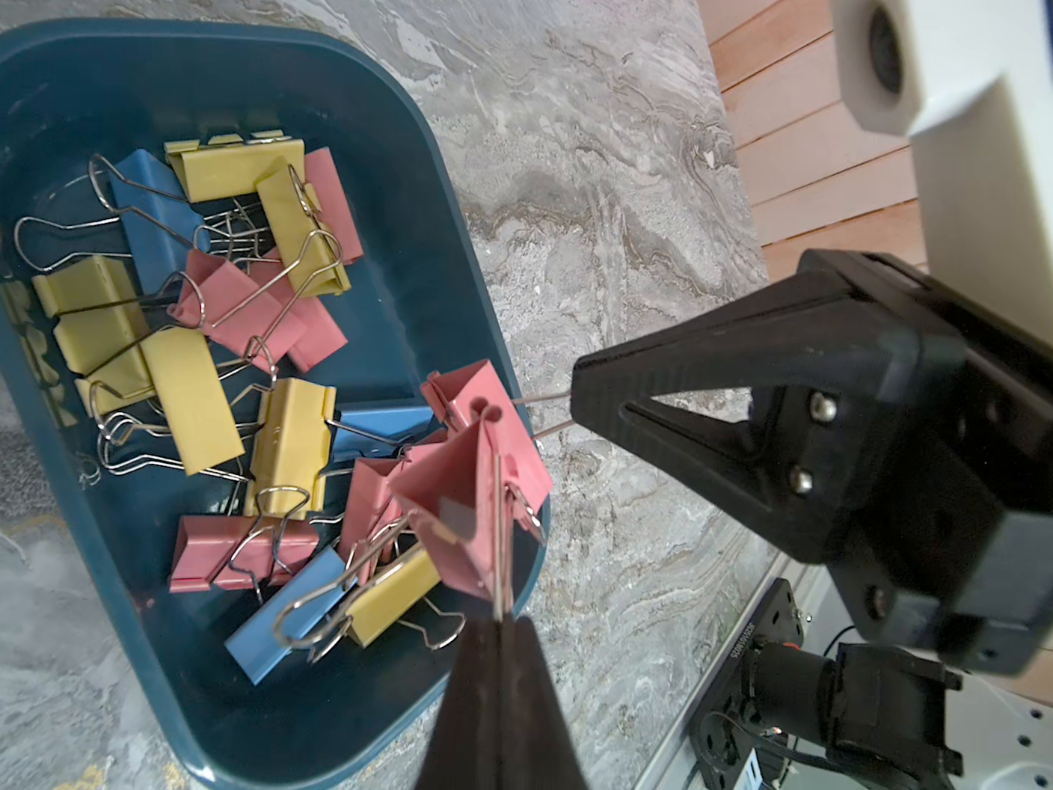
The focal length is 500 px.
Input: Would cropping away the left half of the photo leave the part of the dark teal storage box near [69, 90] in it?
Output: no
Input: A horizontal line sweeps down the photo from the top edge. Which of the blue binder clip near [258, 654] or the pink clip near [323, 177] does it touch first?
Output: the pink clip
